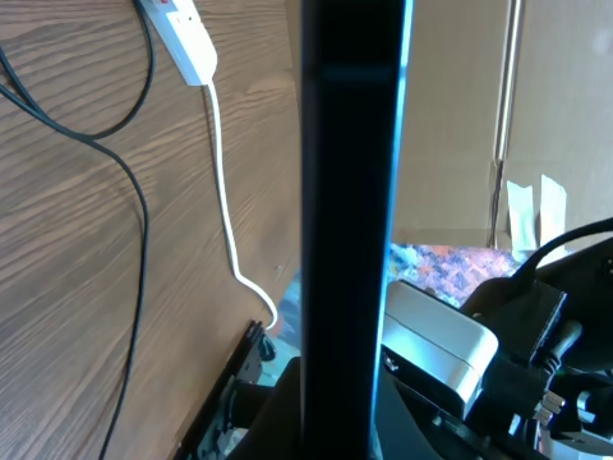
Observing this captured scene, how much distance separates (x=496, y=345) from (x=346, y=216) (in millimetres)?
105

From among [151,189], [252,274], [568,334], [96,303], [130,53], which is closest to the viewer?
[568,334]

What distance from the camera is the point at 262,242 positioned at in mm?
771

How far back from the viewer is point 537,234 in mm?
938

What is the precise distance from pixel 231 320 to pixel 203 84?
0.354 m

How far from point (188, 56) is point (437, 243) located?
743 millimetres

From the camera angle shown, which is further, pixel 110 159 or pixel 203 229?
pixel 203 229

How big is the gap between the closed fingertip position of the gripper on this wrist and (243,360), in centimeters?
60.3

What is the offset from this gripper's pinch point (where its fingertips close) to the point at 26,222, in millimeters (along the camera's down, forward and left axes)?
(-39, 235, 222)

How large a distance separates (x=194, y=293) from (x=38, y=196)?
0.258 metres

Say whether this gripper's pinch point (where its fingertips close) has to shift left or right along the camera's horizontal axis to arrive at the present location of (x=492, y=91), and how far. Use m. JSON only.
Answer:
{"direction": "right", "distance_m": 0.371}

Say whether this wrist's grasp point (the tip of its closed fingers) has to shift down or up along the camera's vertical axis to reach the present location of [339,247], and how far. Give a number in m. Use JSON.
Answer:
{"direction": "up", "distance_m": 0.032}

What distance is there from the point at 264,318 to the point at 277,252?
13.5 cm

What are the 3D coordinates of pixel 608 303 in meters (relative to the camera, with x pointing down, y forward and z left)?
(0.032, 0.175, -0.131)

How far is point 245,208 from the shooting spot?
70.3 cm

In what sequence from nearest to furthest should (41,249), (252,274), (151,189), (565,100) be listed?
(41,249) < (151,189) < (252,274) < (565,100)

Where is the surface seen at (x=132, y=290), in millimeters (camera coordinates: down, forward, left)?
(65, 447, 186)

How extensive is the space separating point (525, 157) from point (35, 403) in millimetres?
911

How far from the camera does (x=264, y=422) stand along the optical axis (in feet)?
0.213

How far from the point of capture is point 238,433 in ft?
2.007

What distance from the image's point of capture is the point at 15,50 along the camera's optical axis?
31.6cm

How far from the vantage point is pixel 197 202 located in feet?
1.841

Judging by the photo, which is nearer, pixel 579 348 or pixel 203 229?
pixel 579 348

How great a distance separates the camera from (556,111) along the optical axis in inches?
31.71

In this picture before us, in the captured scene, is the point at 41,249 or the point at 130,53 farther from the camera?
the point at 130,53

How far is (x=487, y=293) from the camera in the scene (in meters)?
0.231

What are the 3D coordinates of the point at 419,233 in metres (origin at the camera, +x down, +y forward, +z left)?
(0.008, 1.020, -0.280)
